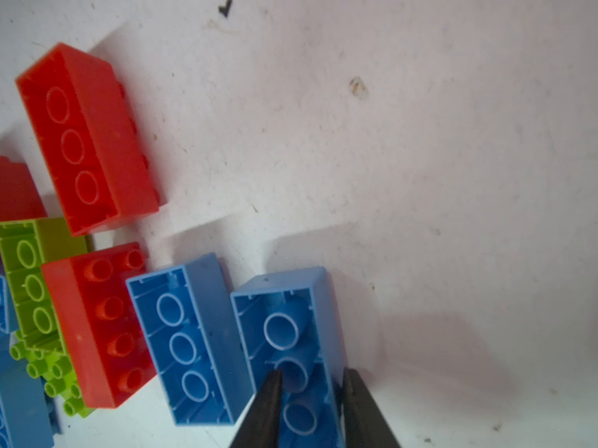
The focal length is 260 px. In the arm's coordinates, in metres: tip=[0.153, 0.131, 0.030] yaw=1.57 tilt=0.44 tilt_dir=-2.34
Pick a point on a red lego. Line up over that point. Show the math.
Red lego: pixel (70, 88)
Where the gripper would land: (306, 383)
Gap right in the picture ≈ -0.098 m
Gap up in the picture ≈ 0.101 m
Picture right, in the arm's axes = (cos(yaw), sin(yaw)) = (cos(1.57), sin(1.57)) = (0.001, 1.000)
Picture up, in the arm's axes = (-sin(yaw), cos(yaw)) = (-1.000, 0.001)
Move = gap right · picture right + gap up · picture up = -0.098 · (0.001, 1.000) + 0.101 · (-1.000, 0.001) = (-0.101, -0.098) m
Target = tip + move = (0.153, 0.131) + (-0.101, -0.098) = (0.052, 0.033) m
Distance to move = √((-0.101)² + (-0.098)²) = 0.141 m
Lined up before moving (within 0.02 m)? 0.141 ≥ 0.02, so no
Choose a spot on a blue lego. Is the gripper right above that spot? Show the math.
Blue lego: pixel (179, 297)
Where the gripper would land: (306, 383)
Gap right in the picture ≈ -0.052 m
Gap up in the picture ≈ 0.024 m
Picture right, in the arm's axes = (cos(yaw), sin(yaw)) = (cos(1.57), sin(1.57)) = (0.001, 1.000)
Picture up, in the arm's axes = (-sin(yaw), cos(yaw)) = (-1.000, 0.001)
Move = gap right · picture right + gap up · picture up = -0.052 · (0.001, 1.000) + 0.024 · (-1.000, 0.001) = (-0.024, -0.052) m
Target = tip + move = (0.153, 0.131) + (-0.024, -0.052) = (0.129, 0.079) m
Distance to move = √((-0.024)² + (-0.052)²) = 0.057 m
Lined up (within 0.02 m)? 0.057 ≥ 0.02, so no
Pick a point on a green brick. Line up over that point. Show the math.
Green brick: pixel (38, 241)
Where the gripper would land: (306, 383)
Gap right in the picture ≈ -0.127 m
Gap up in the picture ≈ 0.042 m
Picture right, in the arm's axes = (cos(yaw), sin(yaw)) = (cos(1.57), sin(1.57)) = (0.001, 1.000)
Picture up, in the arm's axes = (-sin(yaw), cos(yaw)) = (-1.000, 0.001)
Move = gap right · picture right + gap up · picture up = -0.127 · (0.001, 1.000) + 0.042 · (-1.000, 0.001) = (-0.042, -0.127) m
Target = tip + move = (0.153, 0.131) + (-0.042, -0.127) = (0.111, 0.004) m
Distance to move = √((-0.042)² + (-0.127)²) = 0.134 m
Lined up before moving (within 0.02 m)? 0.134 ≥ 0.02, so no
